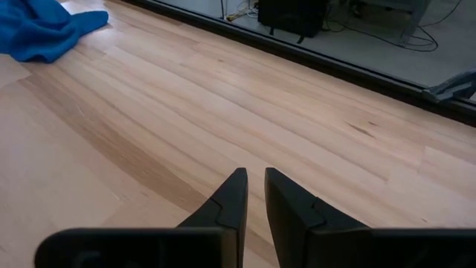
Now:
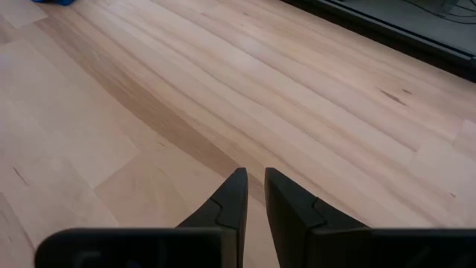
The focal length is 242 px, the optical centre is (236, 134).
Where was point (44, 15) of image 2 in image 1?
[28, 73]
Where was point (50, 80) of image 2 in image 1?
[32, 136]
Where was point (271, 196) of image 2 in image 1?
on the gripper
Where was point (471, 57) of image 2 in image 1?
[423, 90]
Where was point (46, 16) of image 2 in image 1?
[30, 74]
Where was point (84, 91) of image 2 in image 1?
[66, 146]
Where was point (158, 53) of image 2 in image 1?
[139, 104]
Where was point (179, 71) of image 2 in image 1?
[160, 119]
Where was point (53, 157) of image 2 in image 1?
[32, 217]
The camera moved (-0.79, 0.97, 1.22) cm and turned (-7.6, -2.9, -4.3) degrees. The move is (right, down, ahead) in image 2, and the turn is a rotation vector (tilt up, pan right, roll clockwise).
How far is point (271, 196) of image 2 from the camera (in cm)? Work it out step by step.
Same point in image 1: it moves with the camera, so can't triangulate
Depth ≈ 9.6 cm
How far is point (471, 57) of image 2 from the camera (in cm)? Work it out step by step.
Same point in image 1: (423, 90)
Lens distortion: small
Without the rotation = (423, 90) rotated by (7.6, 2.9, 4.3) degrees = (454, 69)
Disparity in x = 454 − 471 = -17 px
Pixels from centre = 454 − 236 = 218 px
Depth = (focal length × move right − pixels from centre × move ahead) / disparity = (242 × (-0.79) − 218 × 1.22) / (-17) = (-191.18 − 265.96) / (-17) = -457.14 / (-17) = 26.9 cm
